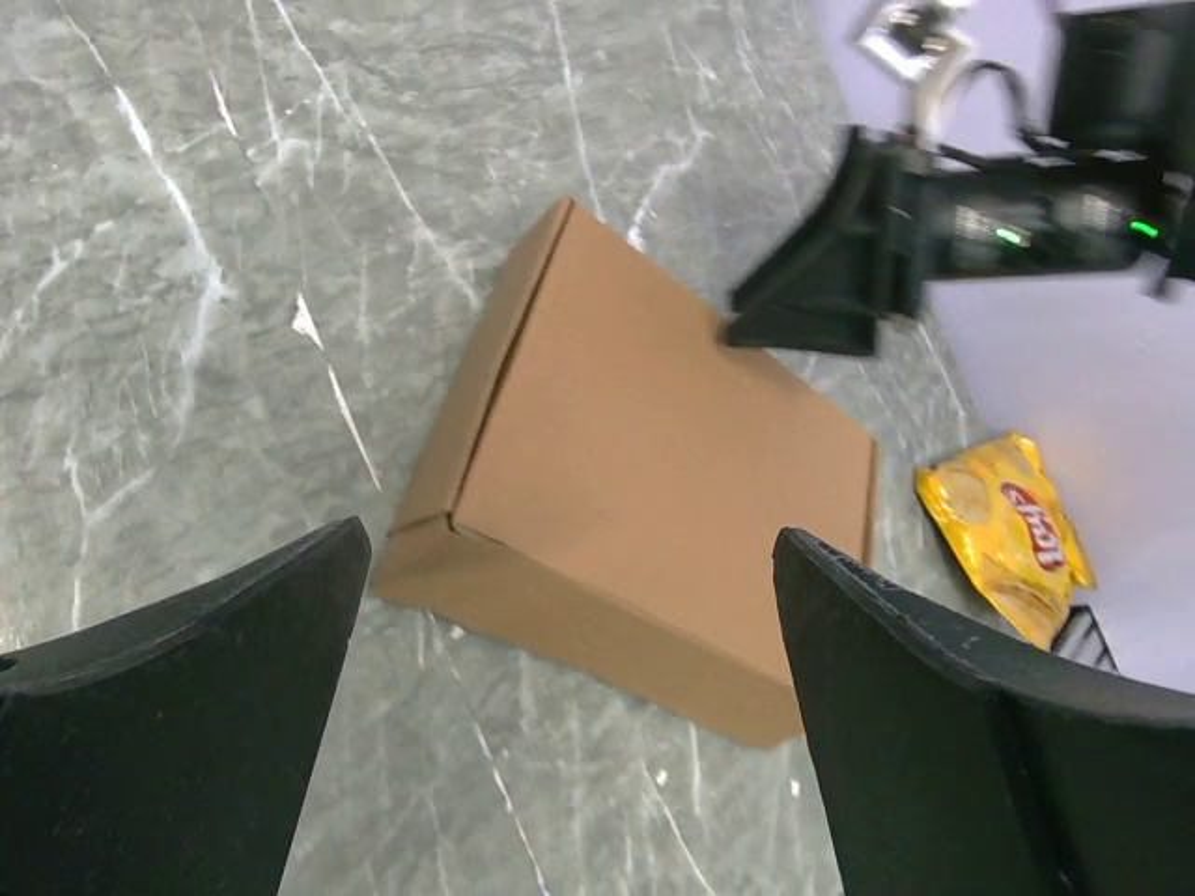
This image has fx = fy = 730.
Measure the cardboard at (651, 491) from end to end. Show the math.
Actual span ≈ 20.1 cm
Endpoints: (580, 668), (720, 322)
Apparent span = sqrt((720 - 580)^2 + (668 - 322)^2) = 373 px
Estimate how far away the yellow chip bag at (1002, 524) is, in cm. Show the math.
Actual span ≈ 16.6 cm
Endpoints: (968, 450), (1054, 637)
Apparent span = sqrt((1054 - 968)^2 + (637 - 450)^2) = 206 px
Distance = focal length * actual span / apparent span = 730 * 16.6 / 206 = 58.8 cm
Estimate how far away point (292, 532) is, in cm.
31.2
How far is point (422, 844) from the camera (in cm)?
31.1
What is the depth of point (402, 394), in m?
0.359
